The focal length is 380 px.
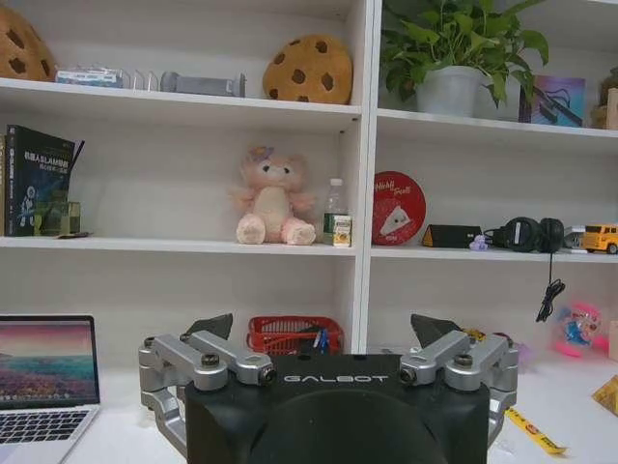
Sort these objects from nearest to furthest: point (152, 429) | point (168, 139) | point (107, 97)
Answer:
point (152, 429)
point (107, 97)
point (168, 139)

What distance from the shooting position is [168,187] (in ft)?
3.593

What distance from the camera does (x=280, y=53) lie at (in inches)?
41.28

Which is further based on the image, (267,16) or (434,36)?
(267,16)

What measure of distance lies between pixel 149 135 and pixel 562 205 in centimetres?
134.9

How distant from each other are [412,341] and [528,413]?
411mm

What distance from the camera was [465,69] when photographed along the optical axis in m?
0.957

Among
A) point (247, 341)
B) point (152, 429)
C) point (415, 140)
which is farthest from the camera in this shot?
point (415, 140)

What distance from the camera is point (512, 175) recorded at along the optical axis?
1.240 meters

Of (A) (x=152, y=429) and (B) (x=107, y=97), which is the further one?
(B) (x=107, y=97)

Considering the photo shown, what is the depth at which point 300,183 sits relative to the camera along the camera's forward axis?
1073 millimetres

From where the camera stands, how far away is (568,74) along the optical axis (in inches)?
48.55

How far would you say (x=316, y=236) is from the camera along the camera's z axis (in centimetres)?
107.3

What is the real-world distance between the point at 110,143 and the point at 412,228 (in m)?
0.907

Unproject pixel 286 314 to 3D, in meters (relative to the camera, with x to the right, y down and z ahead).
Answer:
(-0.057, 0.245, 1.161)

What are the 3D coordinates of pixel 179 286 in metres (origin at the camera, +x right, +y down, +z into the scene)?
(-0.371, 0.153, 1.112)

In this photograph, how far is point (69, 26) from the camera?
3.385 ft

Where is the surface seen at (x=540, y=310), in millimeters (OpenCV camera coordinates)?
(739, 239, 1176)

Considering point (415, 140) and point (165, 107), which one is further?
point (415, 140)

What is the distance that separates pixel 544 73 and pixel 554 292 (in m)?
0.716

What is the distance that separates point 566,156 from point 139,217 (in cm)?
138.8

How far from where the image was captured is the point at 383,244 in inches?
43.87

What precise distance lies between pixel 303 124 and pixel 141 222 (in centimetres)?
54.3
